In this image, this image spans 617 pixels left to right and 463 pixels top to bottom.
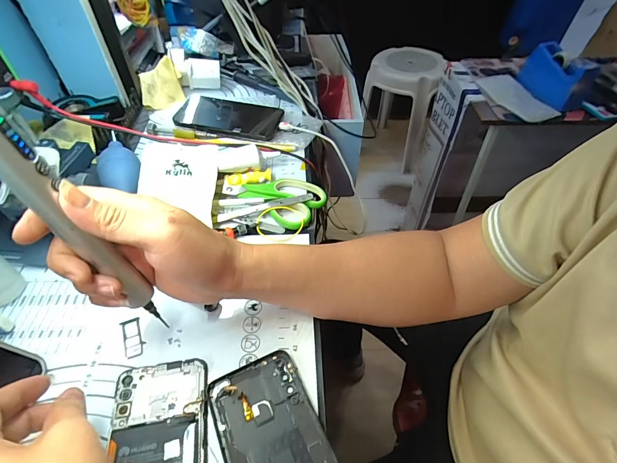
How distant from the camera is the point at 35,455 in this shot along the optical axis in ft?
0.54

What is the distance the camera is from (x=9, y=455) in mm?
161

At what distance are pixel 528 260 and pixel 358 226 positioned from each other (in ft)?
3.79

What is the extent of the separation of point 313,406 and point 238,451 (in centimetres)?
6.4

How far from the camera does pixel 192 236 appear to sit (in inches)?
9.06

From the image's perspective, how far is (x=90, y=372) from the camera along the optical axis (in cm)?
28.6

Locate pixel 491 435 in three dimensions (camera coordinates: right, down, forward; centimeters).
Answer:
(16.6, 18.5, 30.8)

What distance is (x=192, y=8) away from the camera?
27.29 inches

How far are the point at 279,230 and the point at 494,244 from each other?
8.57 inches

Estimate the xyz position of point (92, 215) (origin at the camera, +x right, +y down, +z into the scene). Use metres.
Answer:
(-0.132, -0.010, 0.208)

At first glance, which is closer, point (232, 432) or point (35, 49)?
point (232, 432)

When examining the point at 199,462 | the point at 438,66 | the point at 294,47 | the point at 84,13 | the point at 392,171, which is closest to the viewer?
the point at 199,462

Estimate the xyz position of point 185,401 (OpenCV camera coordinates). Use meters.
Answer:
(-0.096, 0.133, 0.264)

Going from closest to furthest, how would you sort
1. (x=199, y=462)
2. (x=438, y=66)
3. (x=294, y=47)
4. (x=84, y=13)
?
(x=199, y=462) < (x=84, y=13) < (x=294, y=47) < (x=438, y=66)

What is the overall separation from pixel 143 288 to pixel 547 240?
310mm

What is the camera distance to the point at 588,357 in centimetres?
20.9

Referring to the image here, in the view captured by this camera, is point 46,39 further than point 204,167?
Yes

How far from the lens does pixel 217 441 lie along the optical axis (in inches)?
9.94

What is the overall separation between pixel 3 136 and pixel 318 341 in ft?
0.86

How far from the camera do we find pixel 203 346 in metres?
0.30

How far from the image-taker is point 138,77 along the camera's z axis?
544 millimetres

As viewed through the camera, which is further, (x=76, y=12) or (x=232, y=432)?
(x=76, y=12)

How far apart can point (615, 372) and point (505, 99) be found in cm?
69.8
